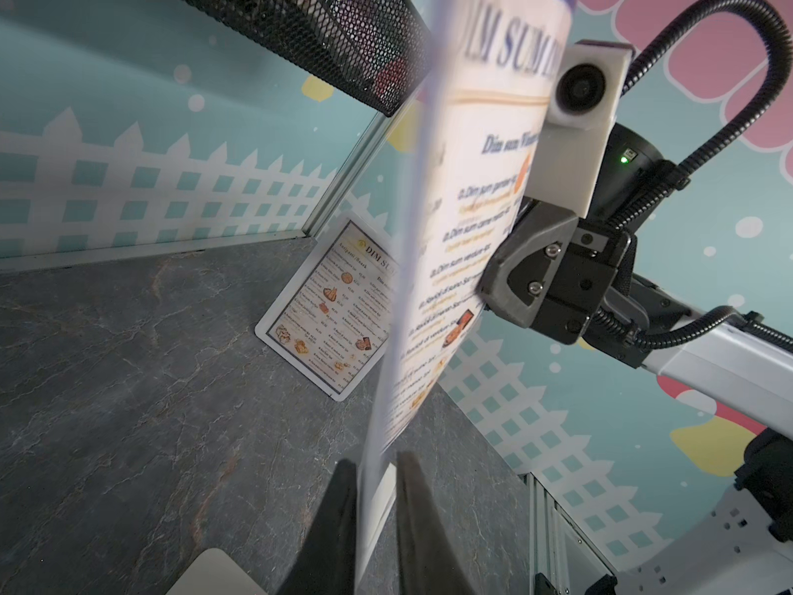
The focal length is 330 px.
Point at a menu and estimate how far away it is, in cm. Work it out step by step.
Pixel: (329, 328)
Opposite edges: (299, 368), (387, 254)
Apparent size = sqrt((387 - 299)^2 + (368 - 254)^2) = 144 px
Real size: about 20.3 cm
Depth = focal length * real size / apparent size = 330 * 20.3 / 144 = 46.5 cm
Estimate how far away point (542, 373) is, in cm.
68.3
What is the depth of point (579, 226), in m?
0.197
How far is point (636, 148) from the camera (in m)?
0.223
